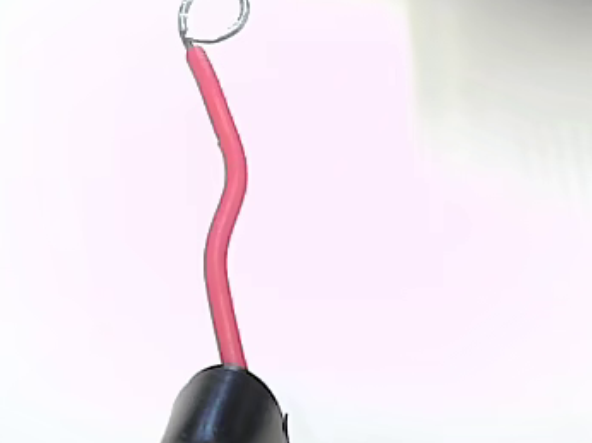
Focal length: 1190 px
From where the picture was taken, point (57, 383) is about 31 cm away.
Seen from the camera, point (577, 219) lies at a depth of 32 cm.
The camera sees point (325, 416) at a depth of 30 cm.
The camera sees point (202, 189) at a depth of 33 cm.
